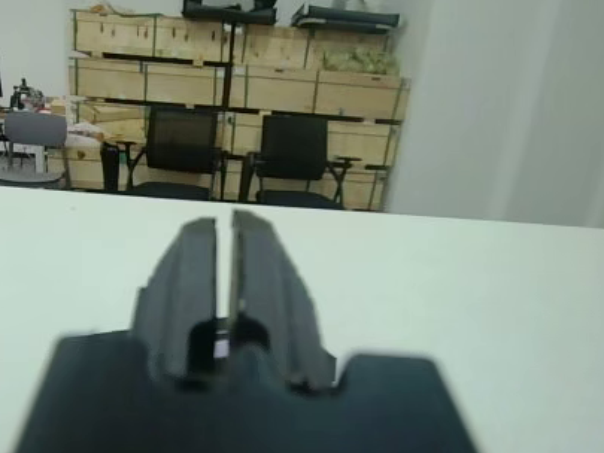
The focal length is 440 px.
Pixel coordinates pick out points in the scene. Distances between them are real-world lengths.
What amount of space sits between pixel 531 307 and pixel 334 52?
8.386ft

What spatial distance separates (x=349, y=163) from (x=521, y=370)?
2.400 meters

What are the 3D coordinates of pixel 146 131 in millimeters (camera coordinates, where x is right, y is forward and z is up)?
(-797, 2221, 495)

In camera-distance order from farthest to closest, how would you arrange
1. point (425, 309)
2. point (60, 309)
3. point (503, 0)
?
point (503, 0)
point (425, 309)
point (60, 309)

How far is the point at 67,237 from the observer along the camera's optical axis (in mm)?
395

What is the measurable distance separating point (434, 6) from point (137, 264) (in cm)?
247.7

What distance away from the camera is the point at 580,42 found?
2.500 meters

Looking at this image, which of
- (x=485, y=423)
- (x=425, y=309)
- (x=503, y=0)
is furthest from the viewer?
(x=503, y=0)

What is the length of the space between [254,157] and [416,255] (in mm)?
1966

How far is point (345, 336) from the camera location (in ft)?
0.917

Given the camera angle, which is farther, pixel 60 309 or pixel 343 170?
pixel 343 170

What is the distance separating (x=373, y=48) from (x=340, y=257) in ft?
8.389

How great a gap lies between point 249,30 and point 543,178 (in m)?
1.760

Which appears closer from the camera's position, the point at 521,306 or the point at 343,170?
the point at 521,306

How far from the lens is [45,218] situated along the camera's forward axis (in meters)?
0.446

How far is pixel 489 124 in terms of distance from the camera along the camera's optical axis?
2543mm

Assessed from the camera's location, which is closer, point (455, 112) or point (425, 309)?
point (425, 309)

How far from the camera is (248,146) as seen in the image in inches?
97.84

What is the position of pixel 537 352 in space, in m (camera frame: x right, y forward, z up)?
(0.142, 0.296, -0.078)

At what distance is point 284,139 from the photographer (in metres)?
2.413

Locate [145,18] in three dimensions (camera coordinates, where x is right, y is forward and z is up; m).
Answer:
(-0.879, 2.465, 1.175)

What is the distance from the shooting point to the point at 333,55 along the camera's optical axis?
2.701 meters

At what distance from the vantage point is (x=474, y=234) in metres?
0.601
